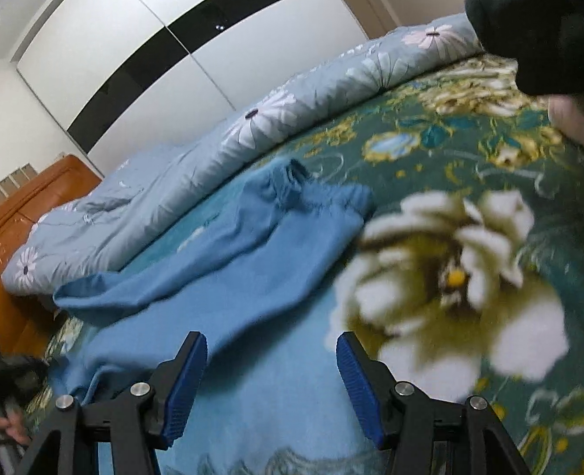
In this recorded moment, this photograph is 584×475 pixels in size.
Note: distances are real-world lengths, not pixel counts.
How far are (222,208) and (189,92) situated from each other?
55.92 inches

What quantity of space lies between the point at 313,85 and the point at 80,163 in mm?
1618

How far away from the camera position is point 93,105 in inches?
51.72

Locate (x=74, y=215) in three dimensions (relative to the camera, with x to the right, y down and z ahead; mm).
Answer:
(-790, -107, 749)

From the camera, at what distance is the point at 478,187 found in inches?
6.48

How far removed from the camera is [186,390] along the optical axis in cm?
7.8

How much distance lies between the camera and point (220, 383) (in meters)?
0.165

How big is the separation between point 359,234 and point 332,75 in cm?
41.9

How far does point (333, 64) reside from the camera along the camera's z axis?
53.6 centimetres

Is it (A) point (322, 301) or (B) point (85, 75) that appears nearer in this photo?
(A) point (322, 301)

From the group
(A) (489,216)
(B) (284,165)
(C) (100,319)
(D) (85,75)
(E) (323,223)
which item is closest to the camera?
(A) (489,216)

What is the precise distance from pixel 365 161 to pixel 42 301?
1.093 m

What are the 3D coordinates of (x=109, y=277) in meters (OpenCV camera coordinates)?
(-0.320, 0.063, 0.389)

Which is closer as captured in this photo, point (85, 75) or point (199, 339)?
point (199, 339)

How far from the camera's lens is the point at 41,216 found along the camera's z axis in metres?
0.719

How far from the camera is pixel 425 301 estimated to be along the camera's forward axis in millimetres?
132

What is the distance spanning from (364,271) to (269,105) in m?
0.451

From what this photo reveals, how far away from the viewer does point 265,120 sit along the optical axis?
48.2 centimetres

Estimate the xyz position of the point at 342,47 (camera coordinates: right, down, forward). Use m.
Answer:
(0.345, -1.214, 1.371)

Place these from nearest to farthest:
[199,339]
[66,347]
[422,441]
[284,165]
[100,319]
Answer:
[422,441], [199,339], [284,165], [100,319], [66,347]

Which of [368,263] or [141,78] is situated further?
[141,78]

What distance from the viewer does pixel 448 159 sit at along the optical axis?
207mm

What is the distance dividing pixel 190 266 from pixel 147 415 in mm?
232
